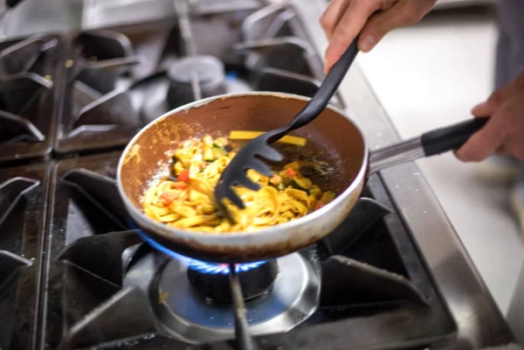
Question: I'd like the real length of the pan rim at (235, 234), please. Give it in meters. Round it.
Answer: About 0.23 m, I think.

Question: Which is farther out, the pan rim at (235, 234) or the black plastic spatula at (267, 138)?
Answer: the black plastic spatula

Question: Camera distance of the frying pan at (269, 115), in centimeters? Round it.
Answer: Estimated at 92 cm.

